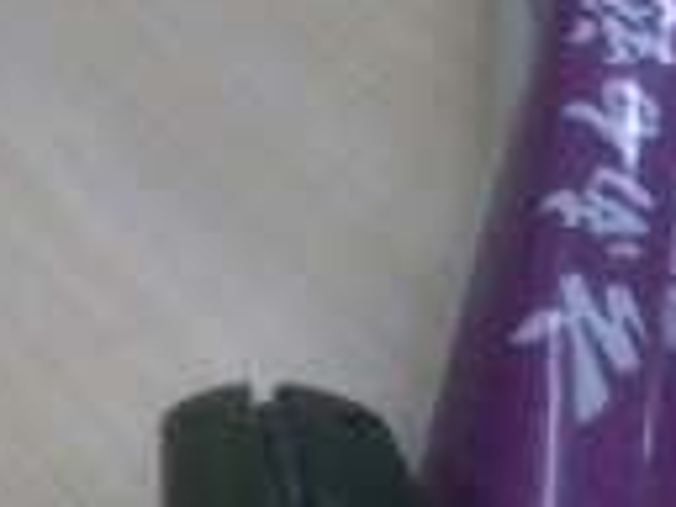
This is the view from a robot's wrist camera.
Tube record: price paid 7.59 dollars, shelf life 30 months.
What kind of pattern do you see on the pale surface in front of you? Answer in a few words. Faint wood-grain streaks
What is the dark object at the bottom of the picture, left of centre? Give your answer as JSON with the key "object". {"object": "gripper jaws"}
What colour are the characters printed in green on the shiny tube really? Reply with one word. White
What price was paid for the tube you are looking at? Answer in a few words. 7.59 dollars
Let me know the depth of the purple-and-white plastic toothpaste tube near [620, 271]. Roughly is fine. 0.12 m
